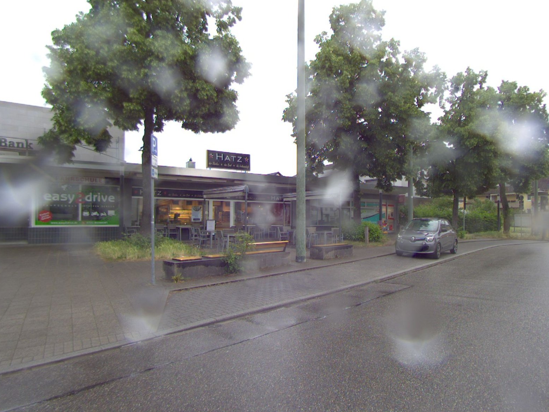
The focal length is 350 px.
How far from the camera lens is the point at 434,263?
37.7 feet

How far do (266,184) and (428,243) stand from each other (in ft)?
40.2

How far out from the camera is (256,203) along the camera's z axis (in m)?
28.6

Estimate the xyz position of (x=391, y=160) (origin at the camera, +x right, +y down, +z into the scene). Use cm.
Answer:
(681, -255, 1997)

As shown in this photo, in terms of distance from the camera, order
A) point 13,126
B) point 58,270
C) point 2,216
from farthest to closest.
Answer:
1. point 2,216
2. point 13,126
3. point 58,270

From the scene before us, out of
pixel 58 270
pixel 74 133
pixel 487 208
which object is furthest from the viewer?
pixel 487 208

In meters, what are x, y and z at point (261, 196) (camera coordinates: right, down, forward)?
(-0.86, -0.61, 23.15)

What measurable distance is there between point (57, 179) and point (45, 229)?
2.39 meters

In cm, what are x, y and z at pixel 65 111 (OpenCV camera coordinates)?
(-678, -294, 1136)

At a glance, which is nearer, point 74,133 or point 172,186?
point 74,133

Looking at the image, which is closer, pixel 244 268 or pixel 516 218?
pixel 244 268

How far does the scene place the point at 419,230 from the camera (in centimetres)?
1348

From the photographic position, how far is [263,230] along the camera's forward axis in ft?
75.2

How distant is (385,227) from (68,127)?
80.7 ft

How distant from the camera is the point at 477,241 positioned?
66.0 ft

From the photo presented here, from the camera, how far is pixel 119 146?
18.3 m

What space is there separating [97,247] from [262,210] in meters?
15.9

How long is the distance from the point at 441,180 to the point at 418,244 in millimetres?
12886

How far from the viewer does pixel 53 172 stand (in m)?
17.1

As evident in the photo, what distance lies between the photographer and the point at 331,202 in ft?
86.7

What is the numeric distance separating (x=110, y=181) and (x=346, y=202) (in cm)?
1702

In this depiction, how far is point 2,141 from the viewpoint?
15.5 m
